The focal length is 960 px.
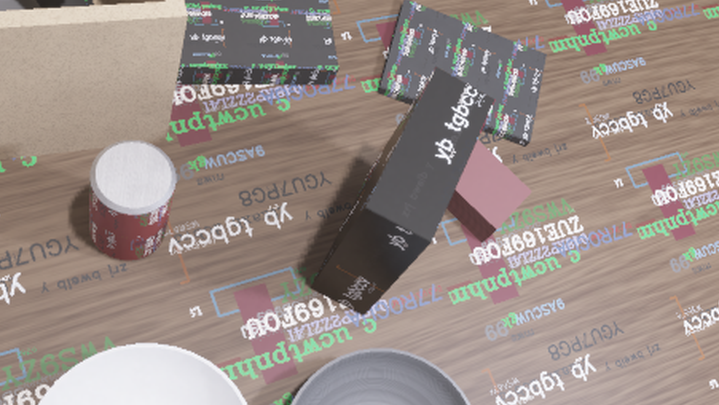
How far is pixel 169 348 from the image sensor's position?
83.1cm

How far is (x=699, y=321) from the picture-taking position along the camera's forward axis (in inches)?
40.29

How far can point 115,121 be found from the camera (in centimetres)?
88.9

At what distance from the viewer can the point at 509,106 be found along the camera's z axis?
41.39 inches

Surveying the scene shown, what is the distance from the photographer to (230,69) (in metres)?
0.96

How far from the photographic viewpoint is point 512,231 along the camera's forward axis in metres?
1.01

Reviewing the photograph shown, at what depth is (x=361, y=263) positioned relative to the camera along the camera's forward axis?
83.2cm

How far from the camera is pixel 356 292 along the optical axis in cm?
88.9

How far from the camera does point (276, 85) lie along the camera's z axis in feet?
3.29
